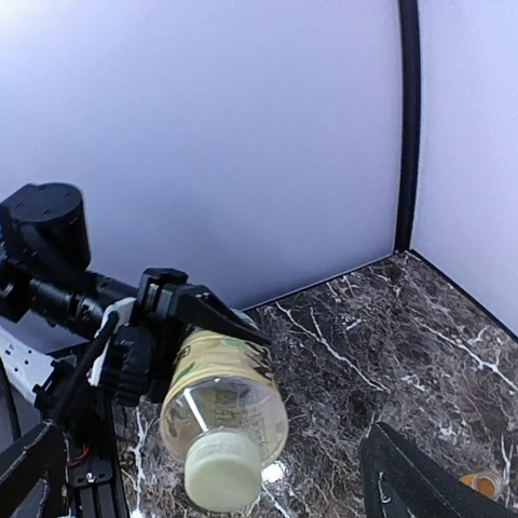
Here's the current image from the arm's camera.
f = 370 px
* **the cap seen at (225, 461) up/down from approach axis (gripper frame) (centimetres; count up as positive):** -3.1
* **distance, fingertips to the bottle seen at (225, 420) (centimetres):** 6.1
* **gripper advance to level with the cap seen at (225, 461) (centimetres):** 1.6
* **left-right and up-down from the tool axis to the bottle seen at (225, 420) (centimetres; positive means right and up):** 0.5, -4.2
